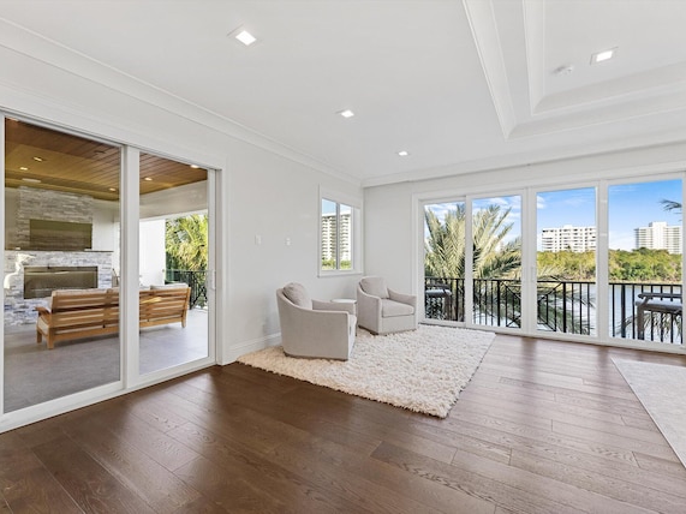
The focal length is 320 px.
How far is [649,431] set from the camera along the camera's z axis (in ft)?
7.30

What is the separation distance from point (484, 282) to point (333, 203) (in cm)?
292

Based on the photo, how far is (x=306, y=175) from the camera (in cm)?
500

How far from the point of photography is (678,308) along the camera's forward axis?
162 inches

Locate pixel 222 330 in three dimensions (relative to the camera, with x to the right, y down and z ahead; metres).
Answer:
(-1.38, 0.84, 3.64)

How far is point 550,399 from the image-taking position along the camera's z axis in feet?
8.97

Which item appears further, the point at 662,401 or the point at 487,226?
the point at 487,226

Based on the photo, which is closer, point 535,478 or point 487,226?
point 535,478

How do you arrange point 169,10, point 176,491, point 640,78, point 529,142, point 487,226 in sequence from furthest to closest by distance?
point 487,226 > point 529,142 > point 640,78 > point 169,10 > point 176,491

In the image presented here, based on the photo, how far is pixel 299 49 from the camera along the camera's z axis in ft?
7.92

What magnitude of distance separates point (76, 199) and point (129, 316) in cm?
109

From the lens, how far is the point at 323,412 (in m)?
2.51

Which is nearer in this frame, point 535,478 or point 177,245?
point 535,478

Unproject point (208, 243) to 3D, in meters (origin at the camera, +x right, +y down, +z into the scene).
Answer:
(-1.56, -0.16, 3.68)

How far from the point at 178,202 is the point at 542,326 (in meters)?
5.36

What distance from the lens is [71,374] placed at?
2.67 m

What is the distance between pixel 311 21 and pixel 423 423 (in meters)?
2.92

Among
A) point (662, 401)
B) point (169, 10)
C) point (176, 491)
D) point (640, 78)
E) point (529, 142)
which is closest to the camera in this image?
point (176, 491)

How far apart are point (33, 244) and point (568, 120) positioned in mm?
5557

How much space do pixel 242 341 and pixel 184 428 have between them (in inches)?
65.5

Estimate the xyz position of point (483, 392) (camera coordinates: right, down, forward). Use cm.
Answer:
(126, 122, 288)

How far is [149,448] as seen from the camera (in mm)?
2017

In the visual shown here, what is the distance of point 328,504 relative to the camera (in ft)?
5.14
